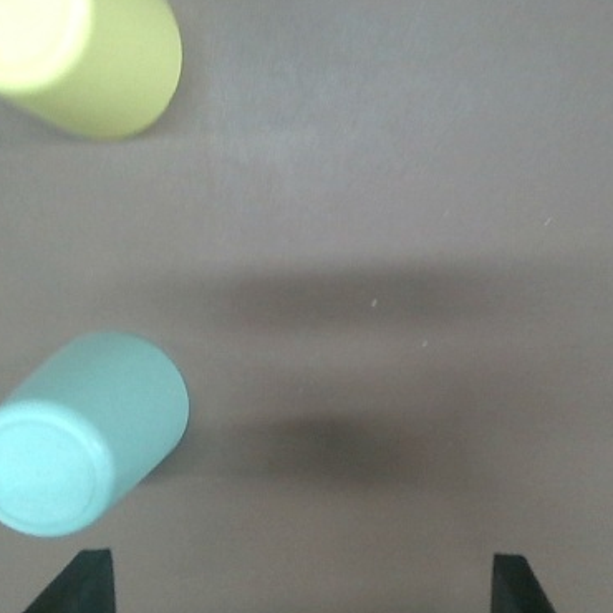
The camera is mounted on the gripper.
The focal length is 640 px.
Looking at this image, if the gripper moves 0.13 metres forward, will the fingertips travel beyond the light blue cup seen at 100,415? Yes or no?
yes
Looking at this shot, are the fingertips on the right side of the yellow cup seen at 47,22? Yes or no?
yes
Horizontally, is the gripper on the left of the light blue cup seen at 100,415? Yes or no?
no
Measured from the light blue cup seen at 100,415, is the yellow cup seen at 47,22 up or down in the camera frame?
up
